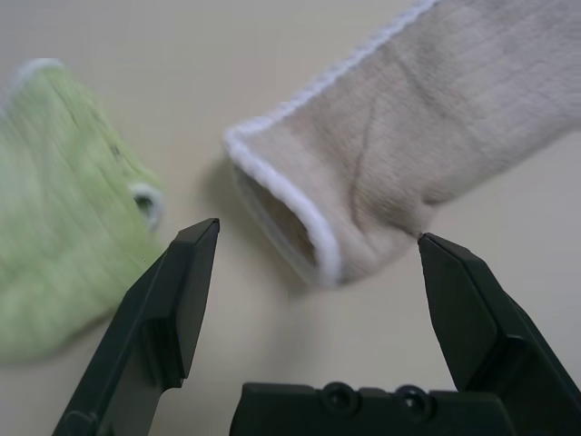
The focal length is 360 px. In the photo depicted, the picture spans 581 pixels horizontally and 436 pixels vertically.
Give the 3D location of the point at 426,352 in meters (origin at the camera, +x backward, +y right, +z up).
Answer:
(-0.198, 0.076, -0.074)

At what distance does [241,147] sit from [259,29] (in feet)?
0.346

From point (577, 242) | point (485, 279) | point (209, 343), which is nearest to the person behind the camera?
point (485, 279)

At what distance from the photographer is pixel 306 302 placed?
8.57 inches

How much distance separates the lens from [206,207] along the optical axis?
0.786ft

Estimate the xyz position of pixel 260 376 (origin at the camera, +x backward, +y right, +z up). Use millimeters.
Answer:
(-217, -18, -96)

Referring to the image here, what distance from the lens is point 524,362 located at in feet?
0.250

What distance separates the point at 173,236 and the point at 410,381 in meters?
0.171

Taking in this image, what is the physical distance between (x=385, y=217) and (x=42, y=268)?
0.205 metres

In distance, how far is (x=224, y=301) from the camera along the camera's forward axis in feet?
0.751

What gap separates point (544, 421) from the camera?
0.232 ft

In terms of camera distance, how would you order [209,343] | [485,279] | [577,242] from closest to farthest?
[485,279] → [577,242] → [209,343]

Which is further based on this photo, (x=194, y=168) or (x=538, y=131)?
(x=194, y=168)

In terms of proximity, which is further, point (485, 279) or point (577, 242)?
point (577, 242)

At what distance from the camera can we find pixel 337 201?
0.673ft

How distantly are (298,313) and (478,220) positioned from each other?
118mm

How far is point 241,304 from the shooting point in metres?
0.226

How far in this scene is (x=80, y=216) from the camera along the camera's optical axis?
20.9 cm

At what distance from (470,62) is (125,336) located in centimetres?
22.2

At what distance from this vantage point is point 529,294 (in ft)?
0.623

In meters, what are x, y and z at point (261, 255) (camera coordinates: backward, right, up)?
(-0.228, -0.018, -0.023)

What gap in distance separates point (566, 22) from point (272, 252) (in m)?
0.212

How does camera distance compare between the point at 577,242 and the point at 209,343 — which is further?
the point at 209,343
